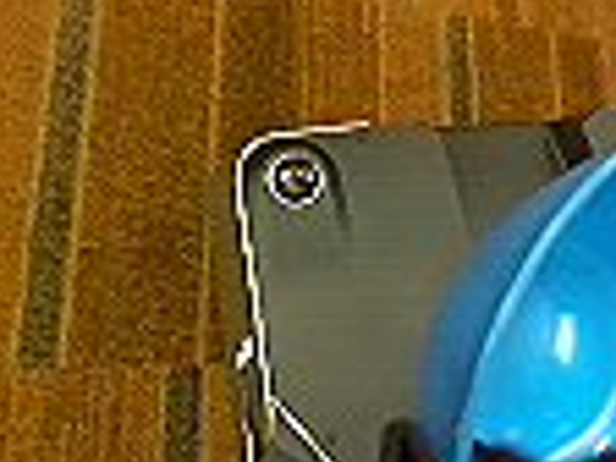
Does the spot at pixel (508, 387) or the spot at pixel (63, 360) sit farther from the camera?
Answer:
the spot at pixel (63, 360)
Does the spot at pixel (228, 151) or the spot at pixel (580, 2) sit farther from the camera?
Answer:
the spot at pixel (580, 2)
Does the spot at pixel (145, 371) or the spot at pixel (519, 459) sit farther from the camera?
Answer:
the spot at pixel (145, 371)
